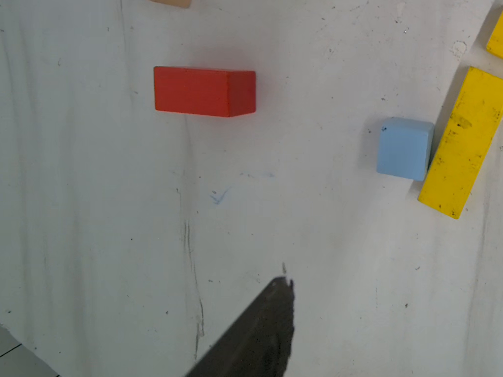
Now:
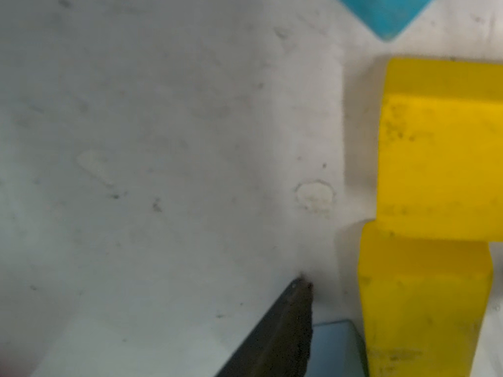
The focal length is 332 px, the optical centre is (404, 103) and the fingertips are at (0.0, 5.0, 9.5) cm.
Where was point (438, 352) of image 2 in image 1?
[475, 127]
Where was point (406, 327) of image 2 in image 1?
[470, 101]
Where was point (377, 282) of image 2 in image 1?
[471, 69]
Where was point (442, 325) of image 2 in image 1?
[487, 106]
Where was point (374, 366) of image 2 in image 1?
[447, 129]
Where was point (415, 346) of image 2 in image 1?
[471, 118]
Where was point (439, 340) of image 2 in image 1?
[478, 117]
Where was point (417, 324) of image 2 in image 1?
[477, 103]
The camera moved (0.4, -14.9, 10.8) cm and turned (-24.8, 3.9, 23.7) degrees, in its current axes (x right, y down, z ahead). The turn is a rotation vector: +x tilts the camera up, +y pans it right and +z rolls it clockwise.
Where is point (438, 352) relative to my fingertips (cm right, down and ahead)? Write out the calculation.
Match in image 1: (475, 127)
Lens distortion: small
Without the rotation = (475, 127) rotated by (24.8, -3.9, -23.7) degrees = (430, -47)
Disparity in y = -47 - 352 = -399 px
Pixels from centre = -47 - 103 = -150 px
Depth = (focal length · move down - pixels from centre · move ahead) / disparity = (332 · (-14.9) - (-150) · 10.8) / (-399) = (-4946.8 - (-1620)) / (-399) = -3326.8 / (-399) = 8.3 cm
Right of the camera ≈ 0.9 cm
Down from the camera ≈ 5.9 cm
From the fingertips = (right, down, depth) - fingertips = (0.9, 5.9, 8.3) - (0.0, 5.0, 9.5) = (0.9, 0.9, -1.2) cm
Is that point where the fingertips would close? yes
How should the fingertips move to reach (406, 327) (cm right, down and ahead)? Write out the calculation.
Match in image 1: (470, 101)
Lens distortion: small
Without the rotation = (470, 101) rotated by (24.8, -3.9, -23.7) degrees = (415, -74)
Disparity in y = -74 - 327 = -401 px
Pixels from centre = -74 - 103 = -177 px
Depth = (focal length · move down - pixels from centre · move ahead) / disparity = (332 · (-14.9) - (-177) · 10.8) / (-401) = (-4946.8 - (-1911.6)) / (-401) = -3035.2 / (-401) = 7.6 cm
Right of the camera ≈ 0.0 cm
Down from the camera ≈ 4.8 cm
From the fingertips = (right, down, depth) - fingertips = (0.0, 4.8, 7.6) - (0.0, 5.0, 9.5) = (0.0, -0.2, -1.9) cm
Is that point where the fingertips would close? maybe
